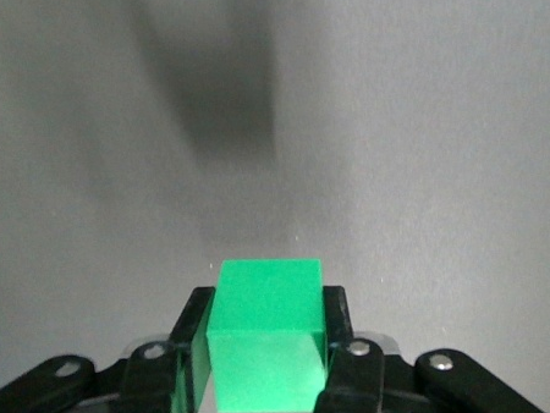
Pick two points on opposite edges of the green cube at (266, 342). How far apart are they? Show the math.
True span ~ 4.7 cm
Edge pixels: (264, 260), (269, 412)
Span in pixels = sqrt((269 - 264)**2 + (412 - 260)**2) = 152 px
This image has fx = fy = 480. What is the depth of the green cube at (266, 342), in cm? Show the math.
Depth = focal length * true span / span in pixels = 480 * 4.7 / 152 = 14.8 cm
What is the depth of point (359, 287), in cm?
24.8
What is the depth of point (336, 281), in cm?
24.6
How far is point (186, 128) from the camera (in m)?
0.204
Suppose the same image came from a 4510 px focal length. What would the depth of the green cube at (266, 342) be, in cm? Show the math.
Depth = focal length * true span / span in pixels = 4510 * 4.7 / 152 = 139.5 cm
